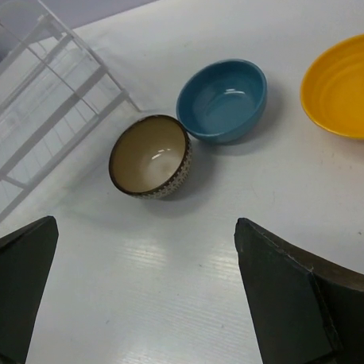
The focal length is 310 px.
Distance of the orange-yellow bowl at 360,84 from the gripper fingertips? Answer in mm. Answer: 321 mm
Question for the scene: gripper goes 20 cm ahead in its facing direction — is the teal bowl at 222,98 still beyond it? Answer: yes
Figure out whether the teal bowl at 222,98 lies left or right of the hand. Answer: right
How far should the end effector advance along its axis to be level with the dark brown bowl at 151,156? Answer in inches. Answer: 9.1 in
